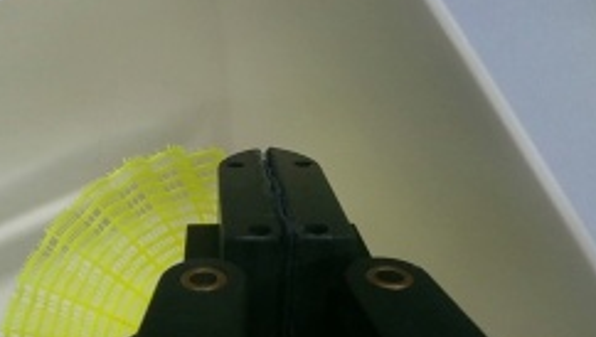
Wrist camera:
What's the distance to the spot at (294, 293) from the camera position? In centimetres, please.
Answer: 8.8
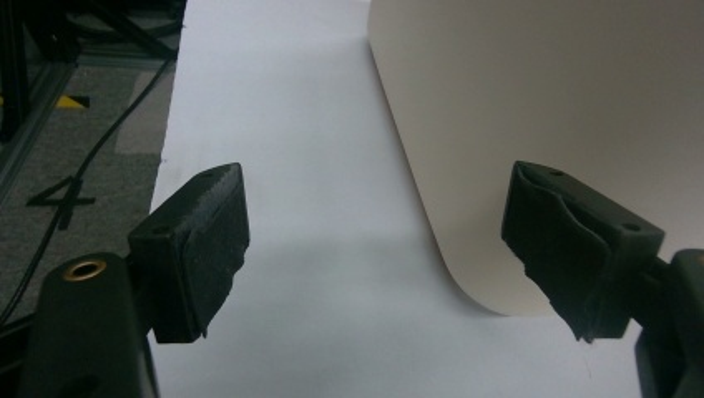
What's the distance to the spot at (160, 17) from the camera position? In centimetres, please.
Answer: 134.9
